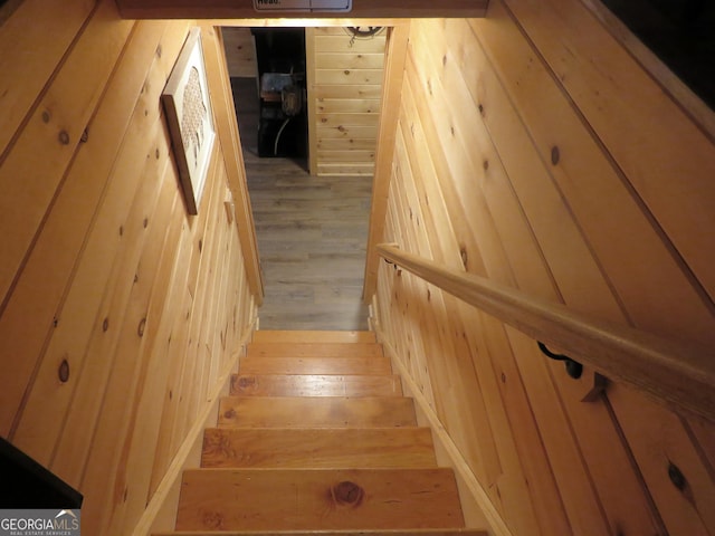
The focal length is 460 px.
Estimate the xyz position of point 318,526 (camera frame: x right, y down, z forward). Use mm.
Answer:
(-115, 774, 1391)

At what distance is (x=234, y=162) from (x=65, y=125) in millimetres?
1791

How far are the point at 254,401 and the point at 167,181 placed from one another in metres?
1.18

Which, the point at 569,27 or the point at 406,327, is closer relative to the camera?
the point at 569,27

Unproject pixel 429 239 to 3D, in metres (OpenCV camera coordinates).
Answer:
(0.29, -0.12, 1.89)

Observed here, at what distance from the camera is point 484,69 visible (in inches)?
47.2

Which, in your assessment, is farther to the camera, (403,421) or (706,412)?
(403,421)

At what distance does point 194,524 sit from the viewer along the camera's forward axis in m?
1.38

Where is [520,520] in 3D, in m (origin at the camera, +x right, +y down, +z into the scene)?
(0.38, 0.60, 1.10)

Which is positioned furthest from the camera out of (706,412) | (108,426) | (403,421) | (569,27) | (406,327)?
(406,327)

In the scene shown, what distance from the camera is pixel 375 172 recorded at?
290 cm

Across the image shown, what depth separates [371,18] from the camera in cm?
133

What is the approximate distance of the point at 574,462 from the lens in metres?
0.84

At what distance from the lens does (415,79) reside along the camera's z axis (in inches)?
80.8

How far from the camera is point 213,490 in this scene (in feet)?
4.78

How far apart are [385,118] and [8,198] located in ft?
6.94

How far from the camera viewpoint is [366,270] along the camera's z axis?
3771mm

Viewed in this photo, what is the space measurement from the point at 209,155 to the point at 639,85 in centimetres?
173

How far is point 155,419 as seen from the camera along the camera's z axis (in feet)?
4.33

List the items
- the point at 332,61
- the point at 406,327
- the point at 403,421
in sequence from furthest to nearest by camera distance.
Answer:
the point at 332,61
the point at 406,327
the point at 403,421

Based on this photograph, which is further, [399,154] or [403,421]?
[399,154]

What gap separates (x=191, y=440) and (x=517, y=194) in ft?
4.53

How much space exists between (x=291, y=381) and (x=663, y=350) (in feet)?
7.55
